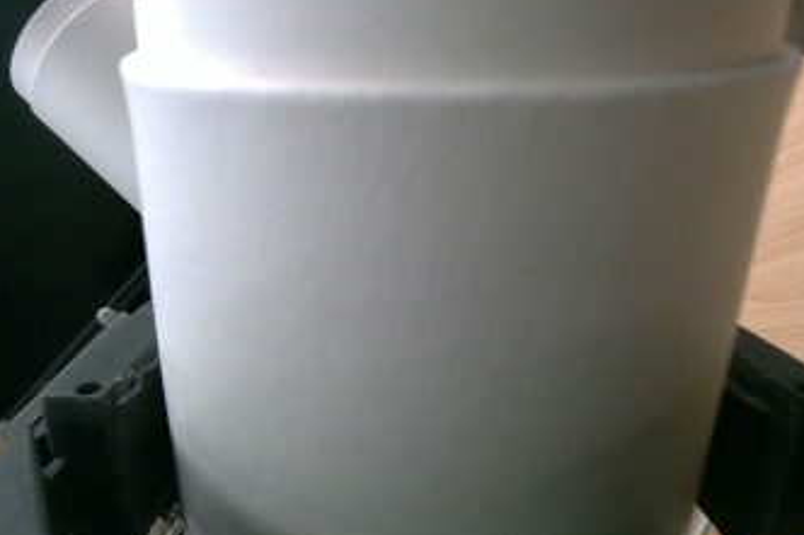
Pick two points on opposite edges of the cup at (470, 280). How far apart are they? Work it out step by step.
Physical span ≈ 6.4 cm
Edges: (151, 280), (744, 280)
Apparent span = 744 − 151 = 593 px
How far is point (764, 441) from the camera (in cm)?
6.7
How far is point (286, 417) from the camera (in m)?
0.054
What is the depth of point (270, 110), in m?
0.043
